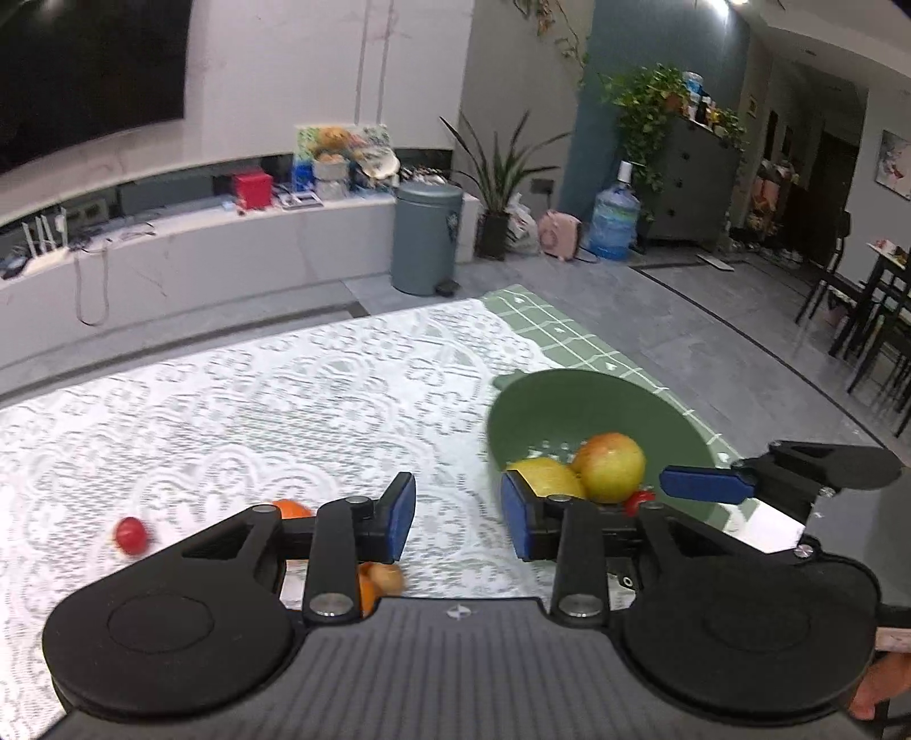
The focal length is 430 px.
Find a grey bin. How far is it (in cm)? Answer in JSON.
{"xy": [428, 212], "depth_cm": 140.0}
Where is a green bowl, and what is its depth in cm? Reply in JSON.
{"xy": [548, 412], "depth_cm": 39.5}
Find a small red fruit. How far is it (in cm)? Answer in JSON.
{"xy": [131, 535], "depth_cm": 24.2}
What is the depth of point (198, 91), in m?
1.075
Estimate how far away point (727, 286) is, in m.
2.354
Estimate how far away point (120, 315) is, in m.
1.160
